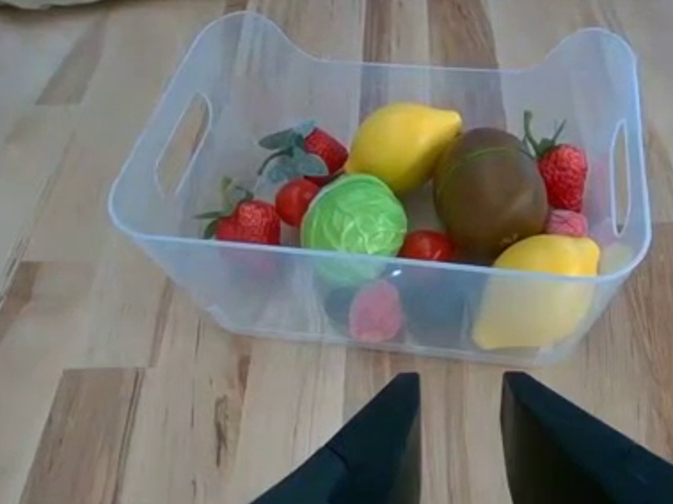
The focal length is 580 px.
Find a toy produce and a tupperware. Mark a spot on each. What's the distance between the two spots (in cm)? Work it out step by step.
Toy produce: at (492, 204), depth ~ 25.8 cm
Tupperware: at (263, 86), depth ~ 31.8 cm
Difference across the image ~ 14.0 cm
Depth difference = 31.8 - 25.8 = 6.0 cm
Total distance = sqrt(difference across the image**2 + depth difference**2) = sqrt(14.0**2 + 6.0**2) = 15.2 cm
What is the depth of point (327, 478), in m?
0.066
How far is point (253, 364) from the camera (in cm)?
26.5
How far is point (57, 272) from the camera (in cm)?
29.7
